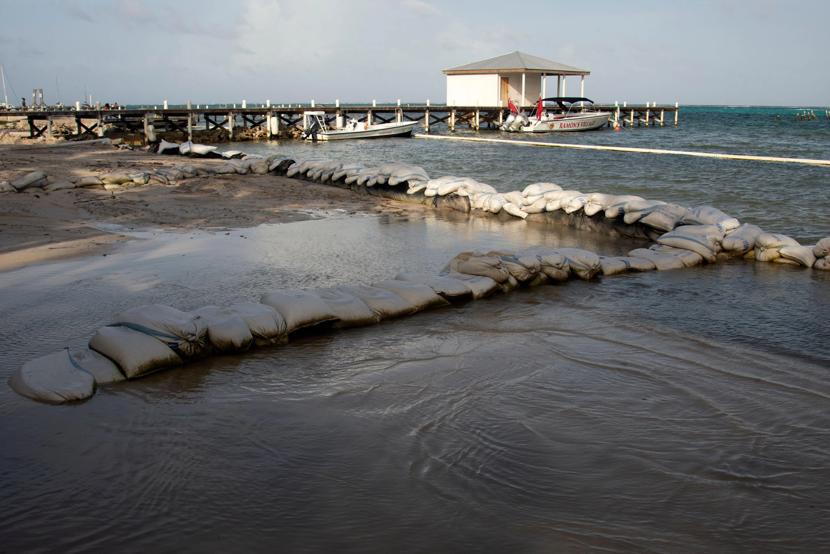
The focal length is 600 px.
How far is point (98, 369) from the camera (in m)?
3.439
